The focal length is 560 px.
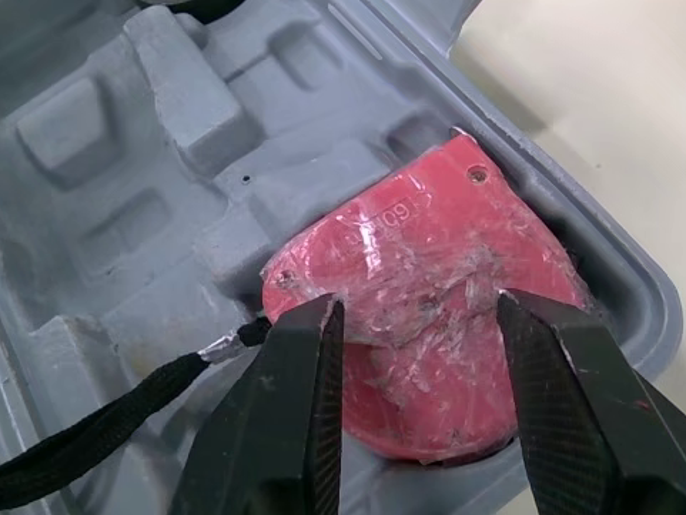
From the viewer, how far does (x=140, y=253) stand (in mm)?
132

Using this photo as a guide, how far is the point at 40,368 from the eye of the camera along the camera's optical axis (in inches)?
4.70

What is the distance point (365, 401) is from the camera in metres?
0.100

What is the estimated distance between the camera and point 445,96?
0.127m

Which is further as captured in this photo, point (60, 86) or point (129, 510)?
point (60, 86)

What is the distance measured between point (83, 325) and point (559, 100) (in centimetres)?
11.9

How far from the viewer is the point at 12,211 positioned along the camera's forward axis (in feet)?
0.472

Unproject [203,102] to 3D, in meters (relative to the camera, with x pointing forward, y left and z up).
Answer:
(0.142, 0.035, 0.039)

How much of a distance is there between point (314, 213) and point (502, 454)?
0.062 meters

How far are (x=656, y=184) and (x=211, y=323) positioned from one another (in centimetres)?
10.0

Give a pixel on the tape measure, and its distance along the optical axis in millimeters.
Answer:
[437, 280], 102 millimeters

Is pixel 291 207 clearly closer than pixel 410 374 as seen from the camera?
No

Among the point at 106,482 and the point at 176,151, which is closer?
the point at 106,482

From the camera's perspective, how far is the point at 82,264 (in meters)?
0.134

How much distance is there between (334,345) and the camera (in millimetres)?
90

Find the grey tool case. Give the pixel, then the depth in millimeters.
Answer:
[87, 139], 150 millimeters

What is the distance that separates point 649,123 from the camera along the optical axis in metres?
0.122

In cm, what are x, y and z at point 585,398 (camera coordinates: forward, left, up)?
(6.2, -2.8, -1.6)

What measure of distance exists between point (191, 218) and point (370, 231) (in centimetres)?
4.8
